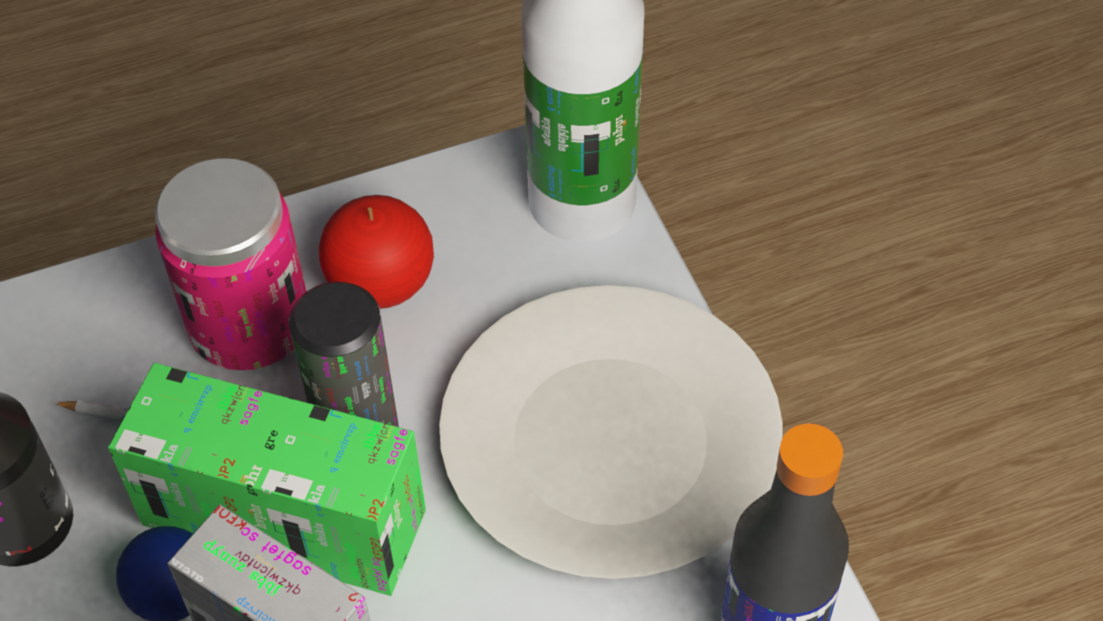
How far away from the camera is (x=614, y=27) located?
3.348ft

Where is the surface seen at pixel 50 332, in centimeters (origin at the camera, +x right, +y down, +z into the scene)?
(-33.6, 1.5, 113.7)

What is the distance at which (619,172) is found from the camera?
1129 mm

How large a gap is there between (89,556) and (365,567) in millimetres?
179

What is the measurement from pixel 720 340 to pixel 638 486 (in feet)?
0.378

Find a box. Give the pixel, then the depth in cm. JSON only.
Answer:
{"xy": [273, 472], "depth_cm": 96.1}

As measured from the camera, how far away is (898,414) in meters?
1.912

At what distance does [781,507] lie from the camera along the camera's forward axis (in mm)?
834

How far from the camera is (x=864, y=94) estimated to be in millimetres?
2195

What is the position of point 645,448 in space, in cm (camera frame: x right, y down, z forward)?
(6.0, 8.7, 107.4)

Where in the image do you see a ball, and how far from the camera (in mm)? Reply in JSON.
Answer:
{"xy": [152, 574], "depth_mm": 971}

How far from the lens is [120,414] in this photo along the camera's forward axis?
1.089 meters

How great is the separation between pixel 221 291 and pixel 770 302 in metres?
1.071

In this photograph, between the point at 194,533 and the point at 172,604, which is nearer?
the point at 194,533

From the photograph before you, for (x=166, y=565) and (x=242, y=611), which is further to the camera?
(x=166, y=565)

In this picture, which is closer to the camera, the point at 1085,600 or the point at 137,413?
the point at 137,413

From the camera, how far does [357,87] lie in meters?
2.213

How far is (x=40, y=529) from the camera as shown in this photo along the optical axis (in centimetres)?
101.6

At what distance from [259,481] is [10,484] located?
0.145 m
